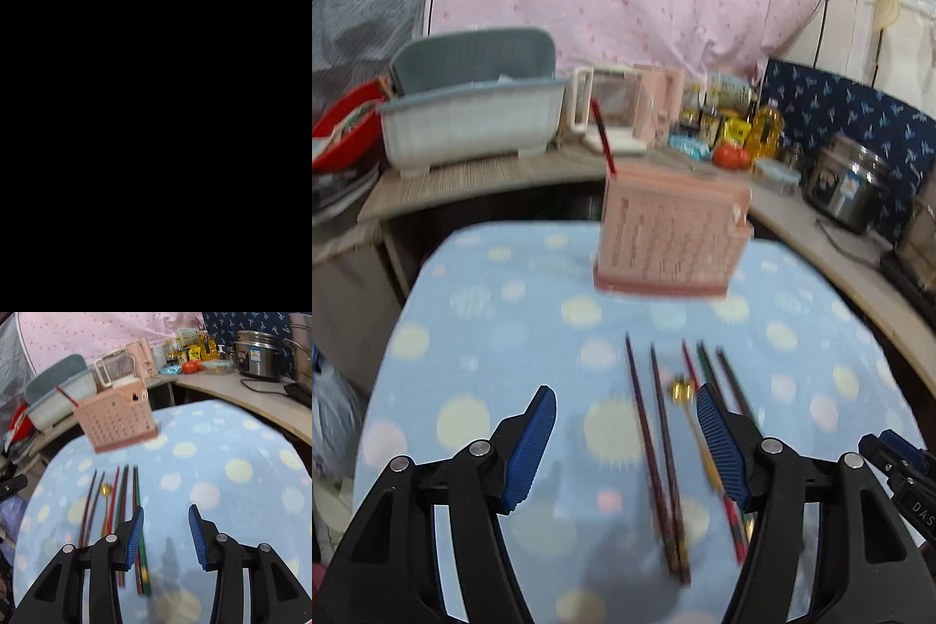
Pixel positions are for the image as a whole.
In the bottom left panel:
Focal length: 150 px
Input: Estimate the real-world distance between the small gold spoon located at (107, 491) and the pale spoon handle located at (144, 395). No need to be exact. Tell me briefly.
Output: It's about 238 mm.
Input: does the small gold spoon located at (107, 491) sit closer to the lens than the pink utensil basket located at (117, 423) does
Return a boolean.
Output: True
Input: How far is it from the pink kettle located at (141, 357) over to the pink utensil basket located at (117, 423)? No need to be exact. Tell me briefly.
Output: That's roughly 582 mm.
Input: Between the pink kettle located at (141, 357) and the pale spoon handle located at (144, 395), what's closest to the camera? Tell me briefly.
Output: The pale spoon handle sits closer.
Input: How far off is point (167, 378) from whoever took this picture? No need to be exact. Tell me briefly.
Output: Its depth is about 619 mm.
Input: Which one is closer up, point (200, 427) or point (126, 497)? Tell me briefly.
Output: Point (126, 497), it seems.
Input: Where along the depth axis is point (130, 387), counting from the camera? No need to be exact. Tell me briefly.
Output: Approximately 328 mm.
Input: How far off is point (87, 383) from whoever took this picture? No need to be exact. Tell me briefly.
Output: The depth is 567 mm.
